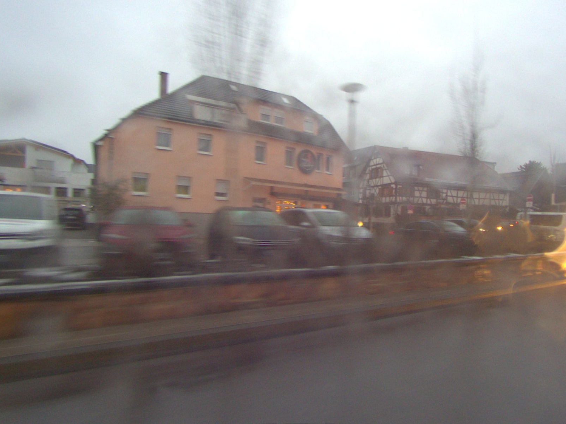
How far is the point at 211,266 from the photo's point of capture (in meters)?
5.34

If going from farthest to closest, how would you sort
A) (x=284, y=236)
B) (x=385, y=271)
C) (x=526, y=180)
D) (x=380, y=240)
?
(x=526, y=180) → (x=380, y=240) → (x=284, y=236) → (x=385, y=271)

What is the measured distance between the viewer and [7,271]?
480 cm

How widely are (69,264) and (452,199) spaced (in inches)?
1808

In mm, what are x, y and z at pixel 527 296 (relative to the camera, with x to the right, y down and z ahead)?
(6441, 2141, 8805)

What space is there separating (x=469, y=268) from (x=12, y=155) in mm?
48899

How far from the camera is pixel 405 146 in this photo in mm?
47314

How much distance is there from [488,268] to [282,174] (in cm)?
1761

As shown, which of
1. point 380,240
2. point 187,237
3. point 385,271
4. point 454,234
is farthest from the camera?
point 454,234

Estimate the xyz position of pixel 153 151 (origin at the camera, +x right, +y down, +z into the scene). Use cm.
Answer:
(-733, -330, 2021)

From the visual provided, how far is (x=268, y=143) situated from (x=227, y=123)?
59.4ft

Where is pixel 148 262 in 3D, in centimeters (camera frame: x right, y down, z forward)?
(-187, 68, 497)

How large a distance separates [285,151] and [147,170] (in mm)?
9567

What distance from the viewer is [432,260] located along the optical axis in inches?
281

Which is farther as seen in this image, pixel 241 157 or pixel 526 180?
pixel 526 180

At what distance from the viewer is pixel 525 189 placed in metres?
28.7

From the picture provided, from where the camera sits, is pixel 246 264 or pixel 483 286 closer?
pixel 246 264

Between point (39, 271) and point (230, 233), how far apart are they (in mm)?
2547

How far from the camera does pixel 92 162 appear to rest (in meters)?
18.8

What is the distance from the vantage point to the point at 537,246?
10071mm

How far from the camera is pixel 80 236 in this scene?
504 centimetres

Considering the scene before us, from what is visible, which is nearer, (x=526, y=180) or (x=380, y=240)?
(x=380, y=240)

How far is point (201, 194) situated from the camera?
70.6 feet
